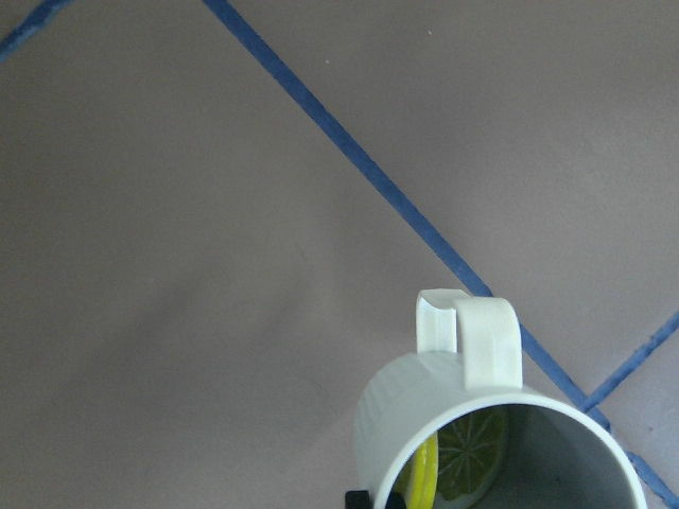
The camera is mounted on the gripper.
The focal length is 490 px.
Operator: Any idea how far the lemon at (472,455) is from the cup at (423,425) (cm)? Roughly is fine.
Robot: About 8 cm, straight-line.
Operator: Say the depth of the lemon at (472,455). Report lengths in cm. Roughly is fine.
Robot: I'd say 22 cm.
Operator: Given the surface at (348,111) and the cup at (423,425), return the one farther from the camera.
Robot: The surface at (348,111) is the farther one.
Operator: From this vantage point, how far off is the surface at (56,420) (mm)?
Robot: Roughly 292 mm from the viewpoint.
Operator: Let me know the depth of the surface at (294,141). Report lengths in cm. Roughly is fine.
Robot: Its depth is about 28 cm.
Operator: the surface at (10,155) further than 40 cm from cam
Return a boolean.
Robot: False
